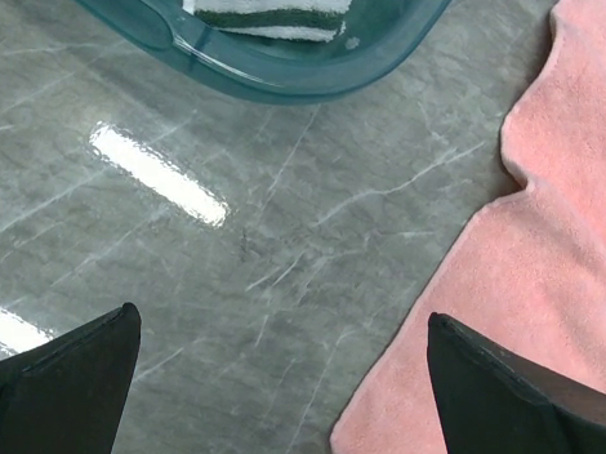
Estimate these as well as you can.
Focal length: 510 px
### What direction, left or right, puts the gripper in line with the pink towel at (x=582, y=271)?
Confirmed: right.

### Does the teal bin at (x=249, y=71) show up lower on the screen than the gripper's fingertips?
No.

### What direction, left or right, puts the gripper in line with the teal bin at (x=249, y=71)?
Confirmed: left.

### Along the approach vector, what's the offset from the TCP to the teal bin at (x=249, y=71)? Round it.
Close to 11 centimetres.

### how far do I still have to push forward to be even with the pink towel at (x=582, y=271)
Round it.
Looks like 15 centimetres.

